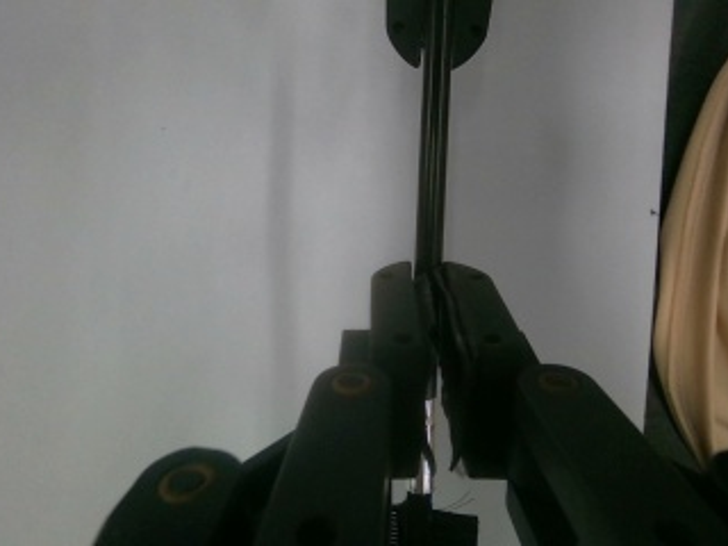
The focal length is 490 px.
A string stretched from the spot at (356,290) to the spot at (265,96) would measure 2.8 inches.
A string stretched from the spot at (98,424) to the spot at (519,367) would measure 5.3 inches.
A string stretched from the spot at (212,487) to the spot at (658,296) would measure 9.2 inches.
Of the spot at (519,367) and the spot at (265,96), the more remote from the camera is the spot at (265,96).
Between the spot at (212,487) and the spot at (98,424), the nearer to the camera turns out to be the spot at (212,487).
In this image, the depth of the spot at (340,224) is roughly 6.4 inches.
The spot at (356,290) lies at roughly 6.4 inches from the camera.
